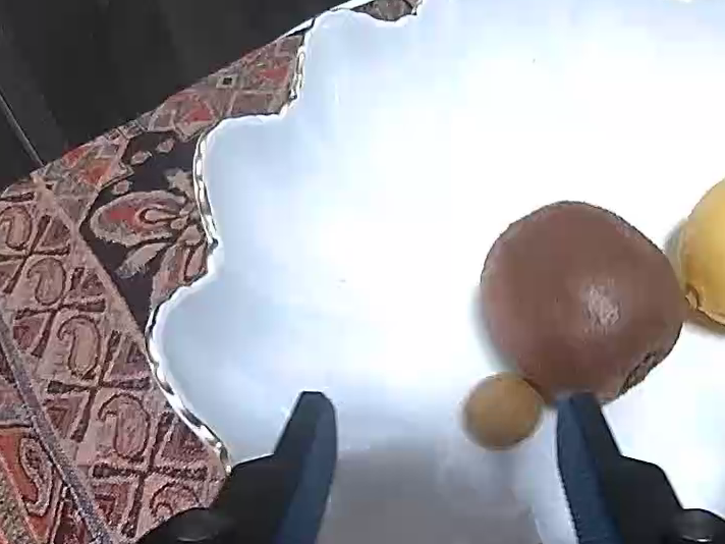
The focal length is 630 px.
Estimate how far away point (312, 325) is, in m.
0.187
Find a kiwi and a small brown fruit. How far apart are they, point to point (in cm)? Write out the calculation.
Kiwi: at (581, 301), depth ~ 16.7 cm
Small brown fruit: at (502, 411), depth ~ 18.0 cm
Offset in the image plane ~ 3.9 cm
Depth offset = 18.0 - 16.7 = 1.3 cm
Total distance = sqrt(offset in the image plane**2 + depth offset**2) = sqrt(3.9**2 + 1.3**2) = 4.1 cm
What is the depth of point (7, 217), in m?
0.244
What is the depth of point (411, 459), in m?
0.182
